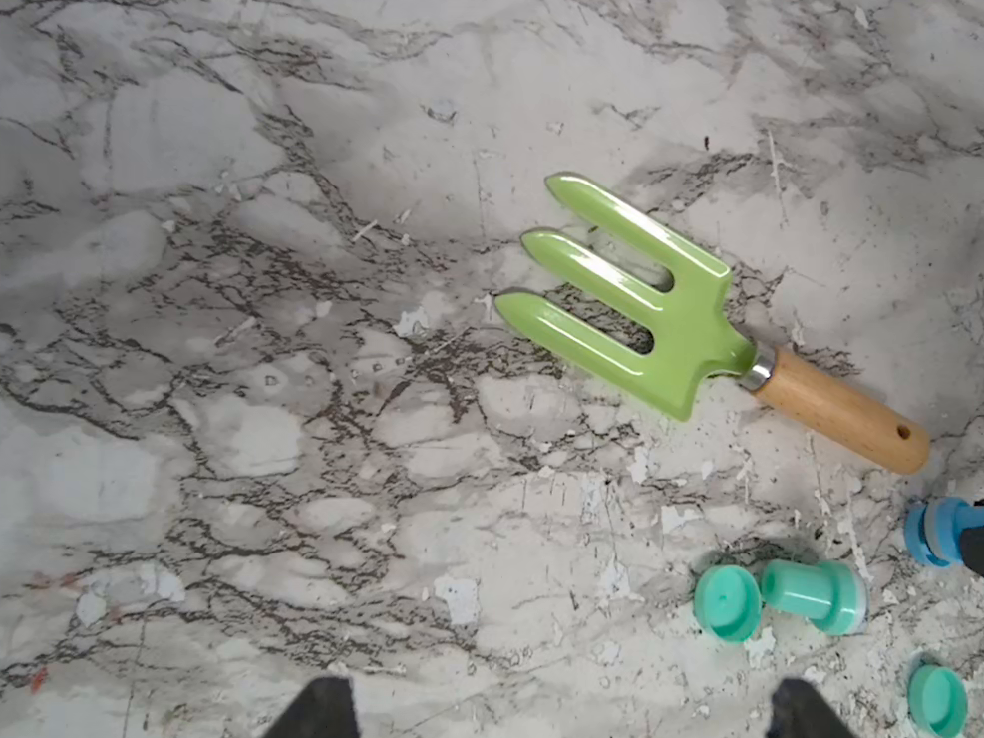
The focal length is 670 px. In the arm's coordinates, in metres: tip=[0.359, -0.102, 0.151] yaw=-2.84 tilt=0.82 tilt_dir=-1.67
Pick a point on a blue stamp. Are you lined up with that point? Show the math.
Blue stamp: at (934, 530)
Spot straight below the gripper: (386, 602)
Error right in the image: about 0.214 m
Error up in the image: about 0.020 m
Image right, in the arm's axes = (cos(yaw), sin(yaw)) = (cos(-2.84), sin(-2.84)) = (-0.955, -0.297)
Image up, in the arm's axes = (-sin(yaw), cos(yaw)) = (0.297, -0.955)
Move = error right * image right + error up * image up = 0.214 * (-0.955, -0.297) + 0.020 * (0.297, -0.955) = (-0.198, -0.083) m
Target = tip + move = (0.359, -0.102) + (-0.198, -0.083) = (0.161, -0.185) m
Length of the move = sqrt((-0.198)^2 + (-0.083)^2) = 0.215 m
Lined up (within 0.02 m)? 0.215 >= 0.02, so no
